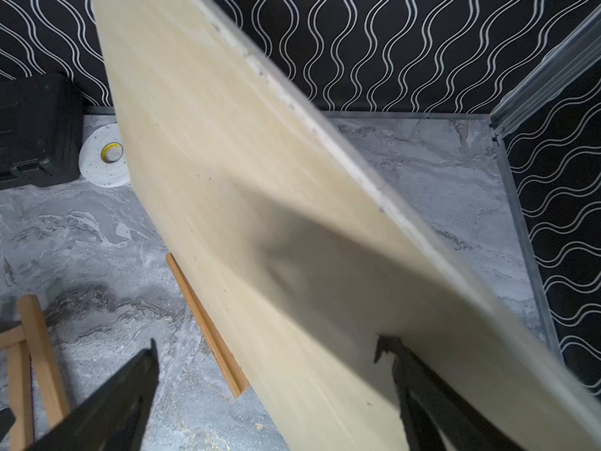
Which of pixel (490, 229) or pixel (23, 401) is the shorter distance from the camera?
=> Pixel (23, 401)
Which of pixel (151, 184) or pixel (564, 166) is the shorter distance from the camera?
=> Pixel (151, 184)
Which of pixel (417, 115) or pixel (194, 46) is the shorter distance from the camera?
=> Pixel (194, 46)
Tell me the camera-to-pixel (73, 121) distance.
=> 16.2 inches
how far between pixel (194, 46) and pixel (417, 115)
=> 20.0 inches
